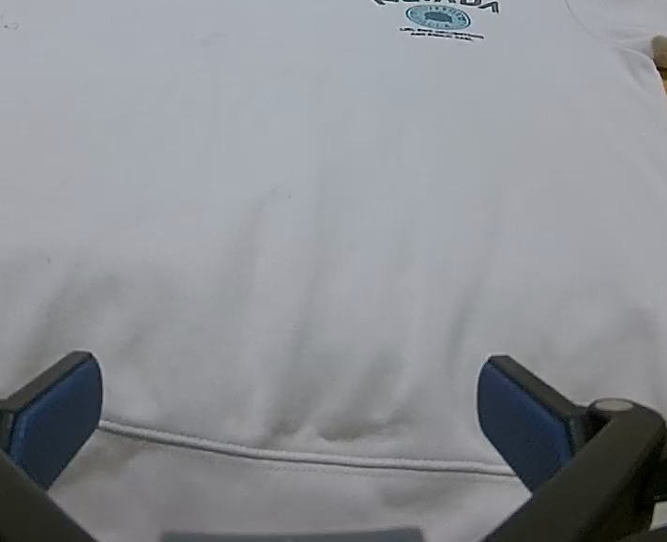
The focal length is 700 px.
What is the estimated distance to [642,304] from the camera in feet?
1.034

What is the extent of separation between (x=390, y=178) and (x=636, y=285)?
13.8 centimetres

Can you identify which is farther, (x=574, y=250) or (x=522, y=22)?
(x=522, y=22)

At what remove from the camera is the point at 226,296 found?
299 mm

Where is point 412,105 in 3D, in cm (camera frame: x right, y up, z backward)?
(4.8, 9.8, -41.1)

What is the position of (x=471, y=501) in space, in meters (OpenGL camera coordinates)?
(0.053, -0.088, -0.254)

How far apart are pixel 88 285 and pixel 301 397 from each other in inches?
4.14

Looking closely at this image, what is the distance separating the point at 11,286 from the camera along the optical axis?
28.8 cm

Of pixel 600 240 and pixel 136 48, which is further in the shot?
pixel 136 48

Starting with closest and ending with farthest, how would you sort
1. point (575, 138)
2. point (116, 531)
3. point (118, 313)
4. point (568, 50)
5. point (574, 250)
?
point (116, 531) → point (118, 313) → point (574, 250) → point (575, 138) → point (568, 50)

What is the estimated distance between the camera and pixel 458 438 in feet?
0.874

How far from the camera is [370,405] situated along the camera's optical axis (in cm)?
27.3

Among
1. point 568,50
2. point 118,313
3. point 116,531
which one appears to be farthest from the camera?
point 568,50

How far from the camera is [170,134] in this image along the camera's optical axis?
0.371m

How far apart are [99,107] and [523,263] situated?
0.250 metres

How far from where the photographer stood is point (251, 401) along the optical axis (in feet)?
0.879

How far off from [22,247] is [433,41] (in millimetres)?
309

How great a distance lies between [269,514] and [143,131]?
0.221 m

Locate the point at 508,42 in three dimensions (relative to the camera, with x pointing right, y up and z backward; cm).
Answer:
(12.8, 16.2, -47.7)

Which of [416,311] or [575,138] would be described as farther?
[575,138]

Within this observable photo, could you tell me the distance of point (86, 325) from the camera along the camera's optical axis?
0.921 feet

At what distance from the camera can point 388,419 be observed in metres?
0.269

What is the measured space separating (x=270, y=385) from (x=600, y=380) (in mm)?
143
